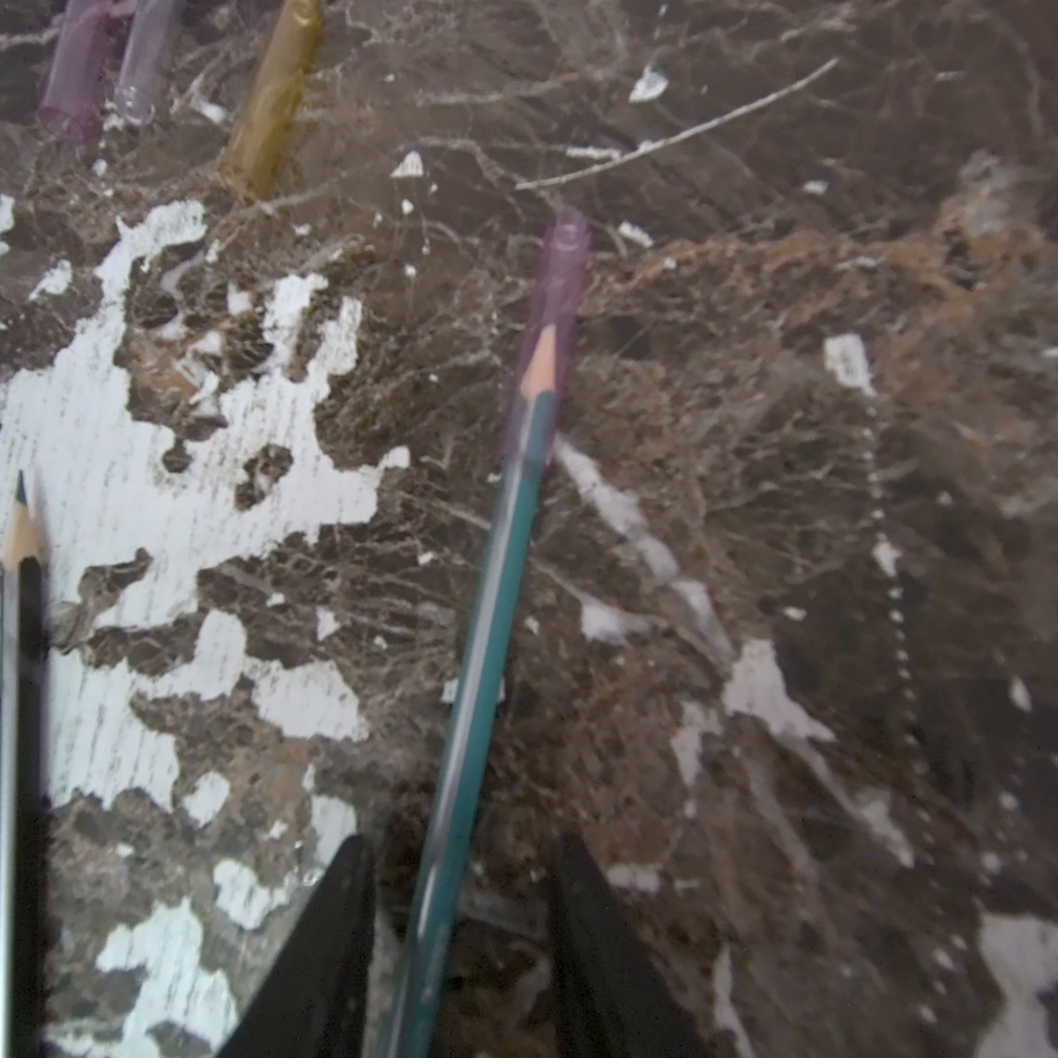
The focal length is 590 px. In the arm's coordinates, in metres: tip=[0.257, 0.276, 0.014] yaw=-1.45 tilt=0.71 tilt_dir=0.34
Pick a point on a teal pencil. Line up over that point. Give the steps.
Teal pencil: pixel (485, 641)
Where the gripper would land: (460, 866)
Error right in the image ≈ 0.004 m
Error up in the image ≈ 0.034 m
Image right, in the arm's axes = (cos(yaw), sin(yaw)) = (cos(-1.45), sin(-1.45)) = (0.121, -0.993)
Image up, in the arm's axes = (-sin(yaw), cos(yaw)) = (0.993, 0.121)
Move = error right × image right + error up × image up = 0.004 × (0.121, -0.993) + 0.034 × (0.993, 0.121) = (0.034, 0.000) m
Target = tip + move = (0.257, 0.276) + (0.034, 0.000) = (0.291, 0.276) m
Length of the move = √(0.034² + 0.000²) = 0.034 m
Already lined up (within 0.02 m)? 0.034 ≥ 0.02, so no
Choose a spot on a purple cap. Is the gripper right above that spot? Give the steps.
Purple cap: pixel (561, 274)
Where the gripper would land: (460, 866)
Error right in the image ≈ 0.019 m
Error up in the image ≈ 0.100 m
Image right, in the arm's axes = (cos(yaw), sin(yaw)) = (cos(-1.45), sin(-1.45)) = (0.121, -0.993)
Image up, in the arm's axes = (-sin(yaw), cos(yaw)) = (0.993, 0.121)
Move = error right × image right + error up × image up = 0.019 × (0.121, -0.993) + 0.100 × (0.993, 0.121) = (0.102, -0.007) m
Target = tip + move = (0.257, 0.276) + (0.102, -0.007) = (0.359, 0.269) m
Length of the move = √(0.102² + (-0.007)²) = 0.102 m
Lined up (within 0.02 m)? 0.102 ≥ 0.02, so no
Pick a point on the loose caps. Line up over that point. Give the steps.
Loose caps: pixel (72, 74)
Where the gripper would land: (460, 866)
Error right in the image ≈ -0.102 m
Error up in the image ≈ 0.167 m
Image right, in the arm's axes = (cos(yaw), sin(yaw)) = (cos(-1.45), sin(-1.45)) = (0.121, -0.993)
Image up, in the arm's axes = (-sin(yaw), cos(yaw)) = (0.993, 0.121)
Move = error right × image right + error up × image up = -0.102 × (0.121, -0.993) + 0.167 × (0.993, 0.121) = (0.153, 0.121) m
Target = tip + move = (0.257, 0.276) + (0.153, 0.121) = (0.410, 0.397) m
Length of the move = √(0.153² + 0.121²) = 0.195 m
Already lined up (within 0.02 m)? 0.195 ≥ 0.02, so no
